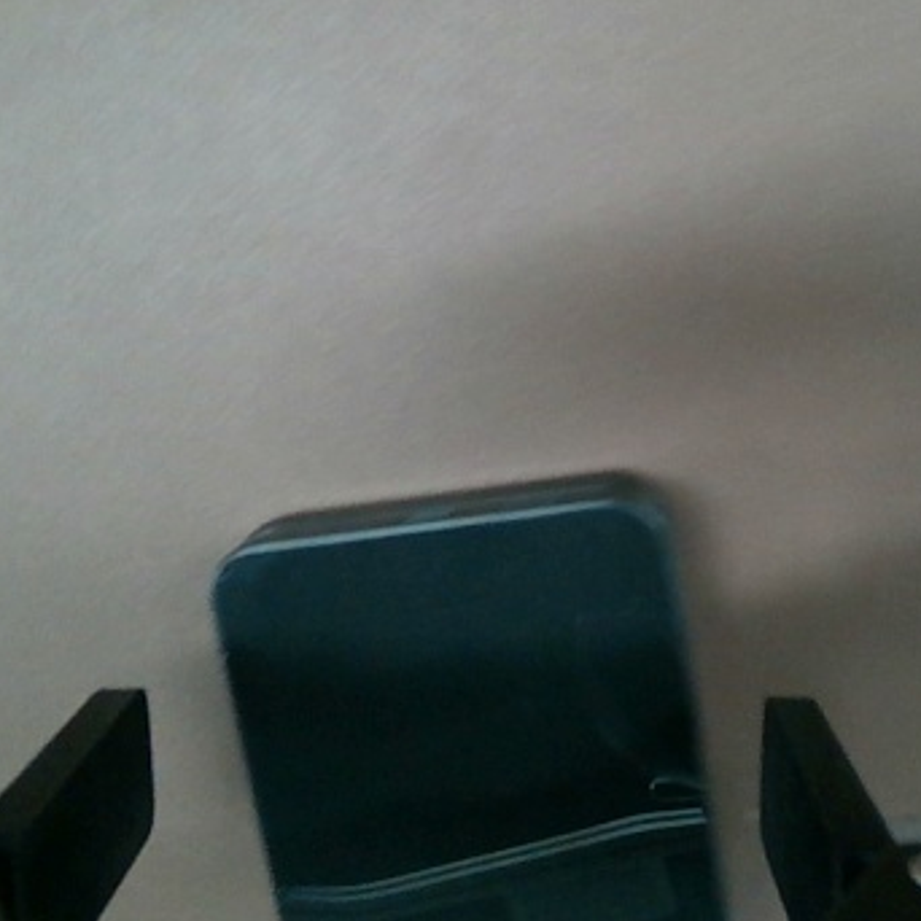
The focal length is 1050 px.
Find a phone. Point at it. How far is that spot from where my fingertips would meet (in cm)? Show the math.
Where the fingertips would meet: at (466, 722), depth ≈ 16.4 cm
Phone: at (464, 709), depth ≈ 15.9 cm
Forward = object depth - fingertip depth = 15.9 - 16.4 = -0.5 cm
Right of the fingertips ≈ 0.0 cm
Down from the fingertips ≈ -0.4 cm
Total distance = √(forward² + right² + down²) = √((-0.5)² + 0.0² + (-0.4)²) = 0.6 cm
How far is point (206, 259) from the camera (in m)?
0.171
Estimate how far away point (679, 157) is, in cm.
16.1
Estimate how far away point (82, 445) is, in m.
0.176
